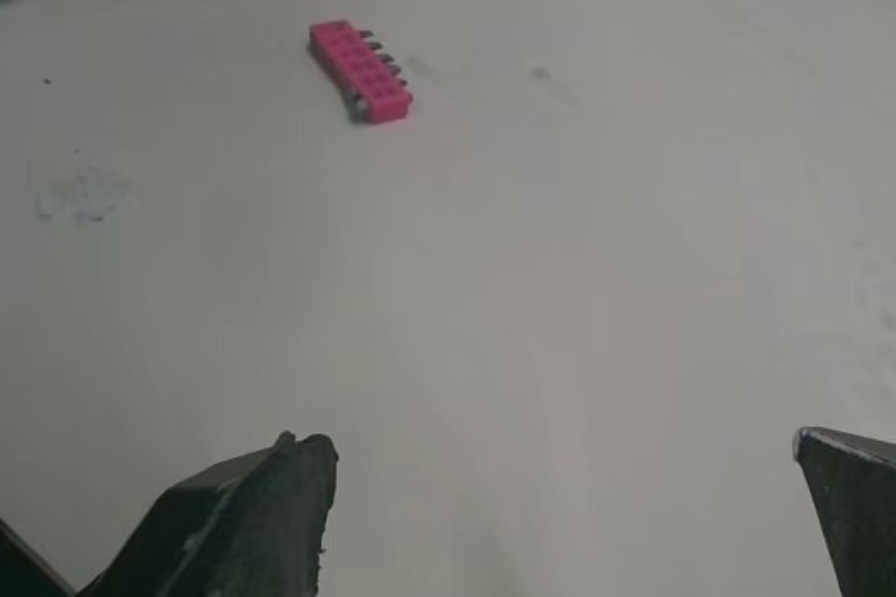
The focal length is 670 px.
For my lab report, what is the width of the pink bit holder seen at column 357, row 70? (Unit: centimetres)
2.3 cm
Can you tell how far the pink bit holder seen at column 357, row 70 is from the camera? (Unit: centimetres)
23.4 cm
